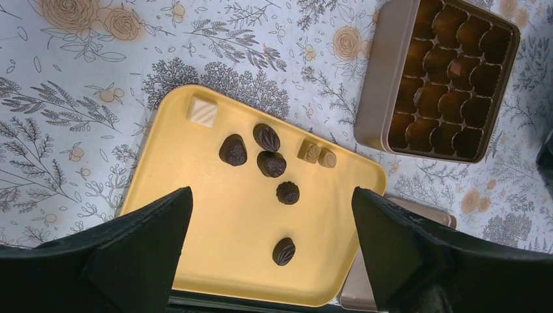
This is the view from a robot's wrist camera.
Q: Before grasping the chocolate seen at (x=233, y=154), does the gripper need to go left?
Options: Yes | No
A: Yes
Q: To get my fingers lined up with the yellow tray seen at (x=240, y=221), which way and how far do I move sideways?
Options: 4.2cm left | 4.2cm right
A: 4.2cm left
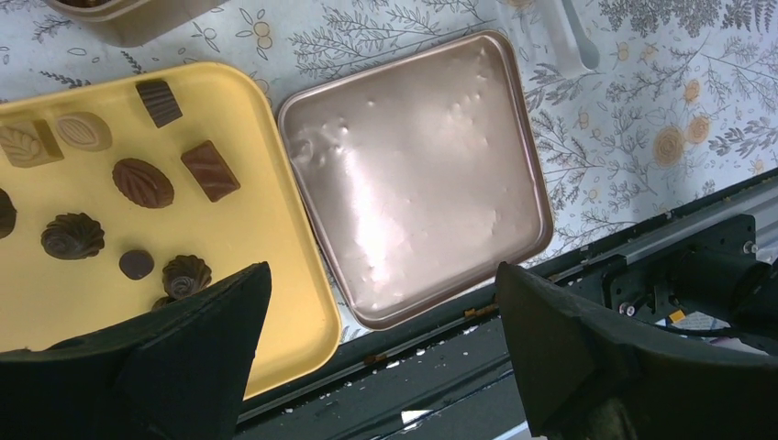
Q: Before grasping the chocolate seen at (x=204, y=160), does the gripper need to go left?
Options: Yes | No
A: Yes
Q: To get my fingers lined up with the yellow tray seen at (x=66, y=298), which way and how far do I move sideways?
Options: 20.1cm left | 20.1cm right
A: 20.1cm left
